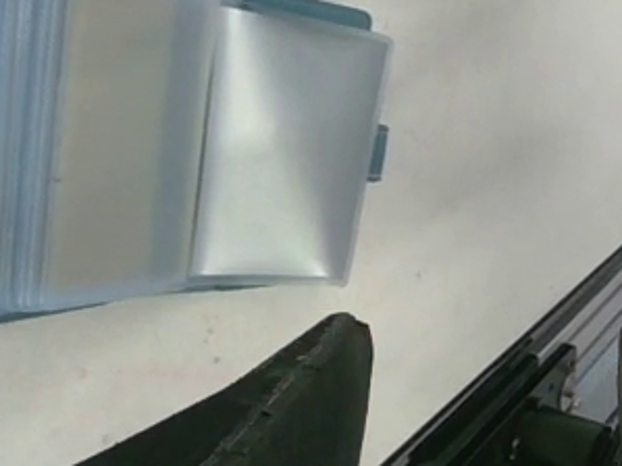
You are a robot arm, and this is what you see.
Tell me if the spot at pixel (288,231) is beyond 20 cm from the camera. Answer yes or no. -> yes
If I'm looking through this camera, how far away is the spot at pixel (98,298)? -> Maybe 27.9 cm.
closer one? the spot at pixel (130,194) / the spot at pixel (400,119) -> The spot at pixel (130,194) is the nearer one.
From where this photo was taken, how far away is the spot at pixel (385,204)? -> It's 42.2 cm away.
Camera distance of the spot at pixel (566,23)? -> 54.6 cm or so.
